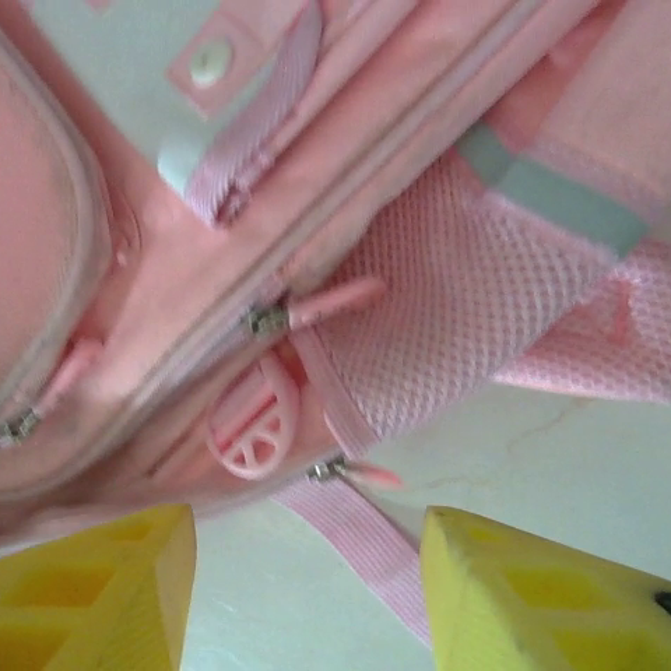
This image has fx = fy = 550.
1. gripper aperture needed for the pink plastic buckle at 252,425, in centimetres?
3.3 centimetres.
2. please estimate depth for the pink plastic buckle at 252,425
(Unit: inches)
6.4 inches.
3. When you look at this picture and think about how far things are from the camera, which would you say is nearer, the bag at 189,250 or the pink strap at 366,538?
The bag.
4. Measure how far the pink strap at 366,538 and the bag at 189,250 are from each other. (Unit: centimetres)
13.4 centimetres.
